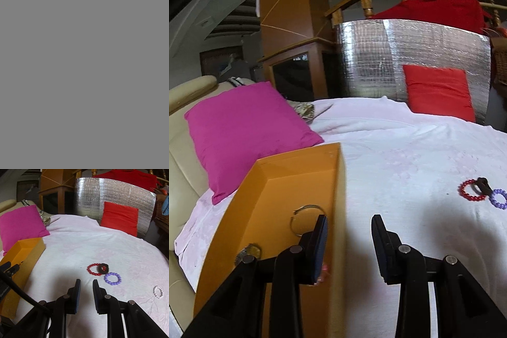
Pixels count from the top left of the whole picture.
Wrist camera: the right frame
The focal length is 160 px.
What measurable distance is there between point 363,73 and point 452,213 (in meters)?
0.990

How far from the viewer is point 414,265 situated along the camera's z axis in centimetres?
5.9

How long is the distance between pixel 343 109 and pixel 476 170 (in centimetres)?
51.5

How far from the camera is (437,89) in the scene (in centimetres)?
67.0

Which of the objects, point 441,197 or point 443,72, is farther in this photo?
point 443,72

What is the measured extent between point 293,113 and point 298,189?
1.048 feet

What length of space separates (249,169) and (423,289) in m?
0.443

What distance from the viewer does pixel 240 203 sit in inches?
10.28

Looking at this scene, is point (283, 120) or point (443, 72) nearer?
point (283, 120)

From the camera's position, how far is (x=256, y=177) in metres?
0.330

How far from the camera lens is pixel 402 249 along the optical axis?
0.071 metres

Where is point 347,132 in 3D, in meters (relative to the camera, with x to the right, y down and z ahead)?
(0.034, -0.134, 0.572)

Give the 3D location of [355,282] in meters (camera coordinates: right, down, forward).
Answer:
(0.019, 0.138, 0.157)

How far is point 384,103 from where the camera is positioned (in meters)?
0.607

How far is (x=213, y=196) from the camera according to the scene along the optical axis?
1.123 ft

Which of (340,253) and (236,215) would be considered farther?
(236,215)

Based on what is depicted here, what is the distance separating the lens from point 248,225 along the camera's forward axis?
265 millimetres
